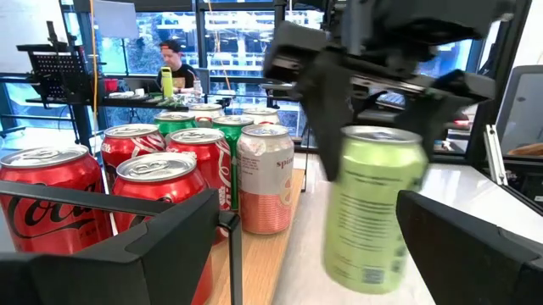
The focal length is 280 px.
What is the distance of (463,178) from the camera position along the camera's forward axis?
2.064ft

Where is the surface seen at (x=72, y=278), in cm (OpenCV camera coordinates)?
(-3.1, 1.9, 4.2)

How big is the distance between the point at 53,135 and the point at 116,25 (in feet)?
4.84

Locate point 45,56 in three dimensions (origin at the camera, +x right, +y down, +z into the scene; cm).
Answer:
(-223.7, -97.0, 266.3)

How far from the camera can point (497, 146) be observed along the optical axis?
2.114ft

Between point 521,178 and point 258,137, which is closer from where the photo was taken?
point 258,137

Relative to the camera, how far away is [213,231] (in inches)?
3.93

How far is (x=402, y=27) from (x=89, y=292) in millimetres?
203

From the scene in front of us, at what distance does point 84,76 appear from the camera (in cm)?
267.6

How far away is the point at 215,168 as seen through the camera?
277mm

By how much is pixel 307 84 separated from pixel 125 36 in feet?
11.97

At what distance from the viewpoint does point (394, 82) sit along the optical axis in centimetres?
21.4

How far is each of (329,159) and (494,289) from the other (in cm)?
13.7

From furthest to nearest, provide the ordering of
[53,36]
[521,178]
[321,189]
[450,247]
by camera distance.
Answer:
[53,36] > [521,178] > [321,189] > [450,247]

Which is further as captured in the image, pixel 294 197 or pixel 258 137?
pixel 294 197

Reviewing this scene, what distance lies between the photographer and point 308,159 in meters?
0.71

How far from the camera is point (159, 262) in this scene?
6.6 cm

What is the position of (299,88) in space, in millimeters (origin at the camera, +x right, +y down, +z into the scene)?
(20, -50, 204)

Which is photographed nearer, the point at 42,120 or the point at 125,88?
the point at 125,88

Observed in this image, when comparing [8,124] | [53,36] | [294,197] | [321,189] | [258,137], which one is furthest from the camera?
[8,124]

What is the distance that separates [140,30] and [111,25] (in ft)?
0.97

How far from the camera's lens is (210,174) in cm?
27.6

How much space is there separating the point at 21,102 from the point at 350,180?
4292mm
